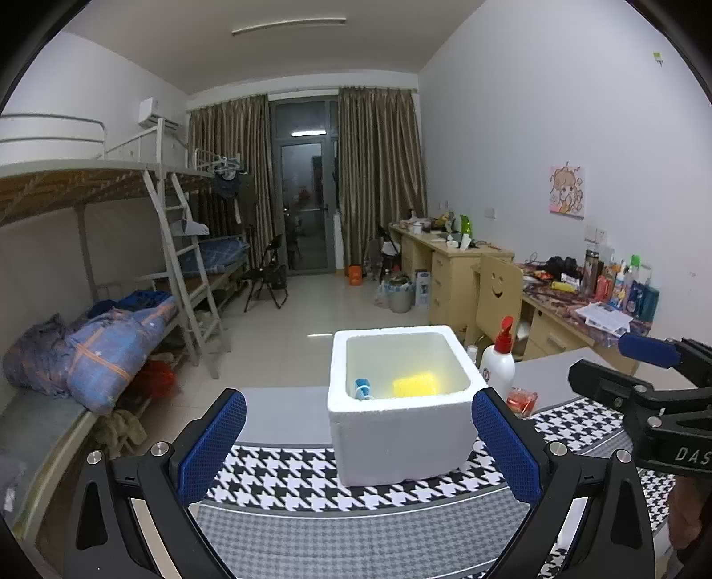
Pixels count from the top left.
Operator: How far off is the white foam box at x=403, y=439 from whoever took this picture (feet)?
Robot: 0.9 feet or so.
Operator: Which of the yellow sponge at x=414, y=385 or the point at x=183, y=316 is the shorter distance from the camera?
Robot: the yellow sponge at x=414, y=385
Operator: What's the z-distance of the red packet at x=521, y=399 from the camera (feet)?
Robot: 1.4 feet.
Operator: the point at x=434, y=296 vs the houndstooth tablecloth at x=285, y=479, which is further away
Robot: I think the point at x=434, y=296.
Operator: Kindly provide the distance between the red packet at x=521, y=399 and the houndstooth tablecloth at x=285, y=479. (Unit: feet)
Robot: 1.4 feet
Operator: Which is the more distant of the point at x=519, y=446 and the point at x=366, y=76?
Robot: The point at x=366, y=76, it's more distant.
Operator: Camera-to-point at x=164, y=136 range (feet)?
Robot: Somewhere near 7.5 feet.
